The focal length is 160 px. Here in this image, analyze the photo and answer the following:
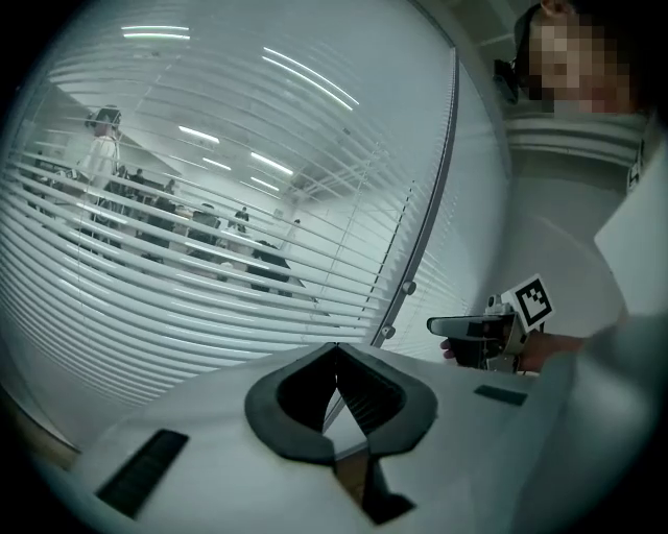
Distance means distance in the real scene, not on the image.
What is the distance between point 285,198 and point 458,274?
702 millimetres

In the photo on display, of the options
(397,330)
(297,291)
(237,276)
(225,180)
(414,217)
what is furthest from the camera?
(397,330)

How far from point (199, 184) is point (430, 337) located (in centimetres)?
81.0

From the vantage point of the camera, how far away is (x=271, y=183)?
178 mm

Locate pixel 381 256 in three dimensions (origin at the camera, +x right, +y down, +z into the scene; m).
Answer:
(0.090, -0.023, 0.302)

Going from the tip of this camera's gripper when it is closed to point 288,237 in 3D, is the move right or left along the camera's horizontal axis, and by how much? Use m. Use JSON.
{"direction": "left", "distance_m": 0.073}

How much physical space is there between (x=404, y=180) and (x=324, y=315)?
31.0 cm

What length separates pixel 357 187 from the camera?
9.43 inches

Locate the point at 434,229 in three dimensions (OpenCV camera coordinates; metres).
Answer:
(0.267, -0.102, 0.378)

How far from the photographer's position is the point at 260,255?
196 millimetres

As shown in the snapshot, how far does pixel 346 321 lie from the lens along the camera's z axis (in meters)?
0.300

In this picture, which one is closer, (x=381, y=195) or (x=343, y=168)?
(x=343, y=168)

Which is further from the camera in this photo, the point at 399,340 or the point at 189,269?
the point at 399,340

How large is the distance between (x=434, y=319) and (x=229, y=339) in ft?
1.036

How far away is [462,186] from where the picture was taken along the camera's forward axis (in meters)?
0.426

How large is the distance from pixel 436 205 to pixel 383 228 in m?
0.163

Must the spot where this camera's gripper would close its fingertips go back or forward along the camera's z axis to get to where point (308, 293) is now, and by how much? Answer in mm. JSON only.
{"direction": "forward", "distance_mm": 136}

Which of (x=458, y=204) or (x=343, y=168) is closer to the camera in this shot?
(x=343, y=168)

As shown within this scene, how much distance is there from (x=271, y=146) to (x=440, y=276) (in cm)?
56.0

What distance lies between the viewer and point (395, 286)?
33.3 centimetres

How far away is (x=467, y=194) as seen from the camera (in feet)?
1.494

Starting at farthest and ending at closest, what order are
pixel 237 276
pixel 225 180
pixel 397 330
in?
1. pixel 397 330
2. pixel 237 276
3. pixel 225 180

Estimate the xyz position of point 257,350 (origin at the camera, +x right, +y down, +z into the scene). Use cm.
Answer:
(-12.8, 13.6, 22.4)

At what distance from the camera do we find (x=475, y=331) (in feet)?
0.544

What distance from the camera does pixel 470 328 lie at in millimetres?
171

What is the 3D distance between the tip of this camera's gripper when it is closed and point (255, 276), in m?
0.154

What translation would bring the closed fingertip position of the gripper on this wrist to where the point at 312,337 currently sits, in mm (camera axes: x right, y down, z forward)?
(-50, 74, 160)
